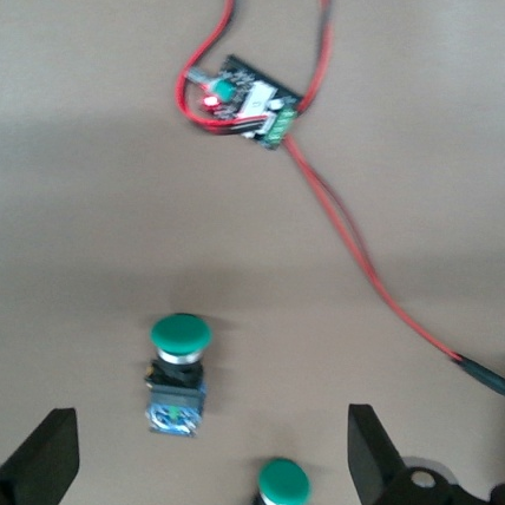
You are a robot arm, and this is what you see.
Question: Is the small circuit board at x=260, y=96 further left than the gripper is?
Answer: No

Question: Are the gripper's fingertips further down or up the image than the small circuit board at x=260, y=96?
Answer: Down

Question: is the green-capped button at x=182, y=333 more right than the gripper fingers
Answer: No

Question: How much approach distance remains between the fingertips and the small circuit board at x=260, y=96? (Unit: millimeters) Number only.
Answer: 104

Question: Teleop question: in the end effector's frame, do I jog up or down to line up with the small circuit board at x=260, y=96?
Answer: up

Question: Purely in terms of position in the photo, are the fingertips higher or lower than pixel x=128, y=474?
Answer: Higher

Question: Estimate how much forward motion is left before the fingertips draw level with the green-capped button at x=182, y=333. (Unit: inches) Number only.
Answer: 5.0

